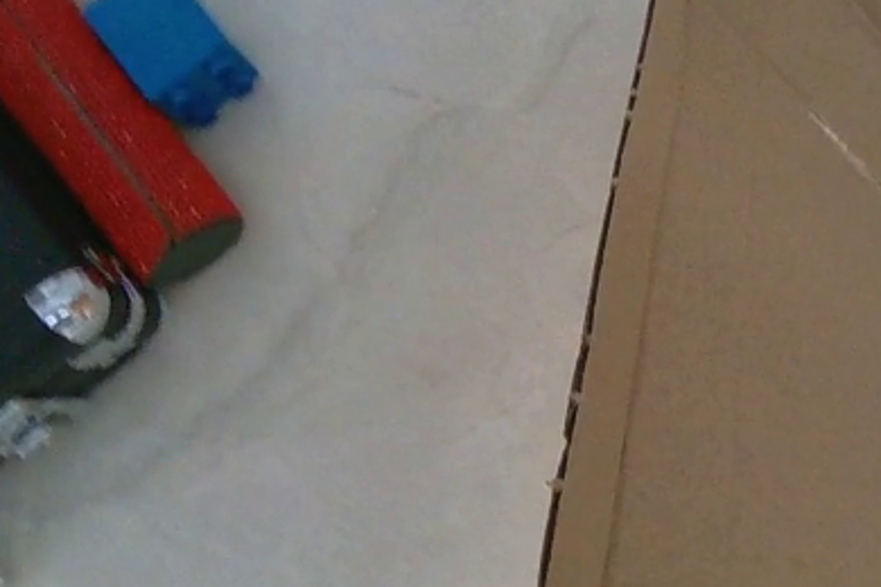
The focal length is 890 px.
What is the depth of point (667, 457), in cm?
15.5
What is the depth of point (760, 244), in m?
0.198
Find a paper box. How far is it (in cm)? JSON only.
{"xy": [843, 472], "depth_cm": 19.4}
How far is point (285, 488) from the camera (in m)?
0.304
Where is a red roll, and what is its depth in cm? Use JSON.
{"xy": [30, 44], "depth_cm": 27.3}
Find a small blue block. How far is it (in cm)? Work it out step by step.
Pixel: (170, 39)
Opposite edges: (131, 78), (209, 14)
Size in the image = √((209 - 131)² + (78 - 14)²) = 101 px
True size ≈ 3.2 cm
Distance = focal length × true size / size in the image = 890 × 3.2 / 101 = 28.2 cm
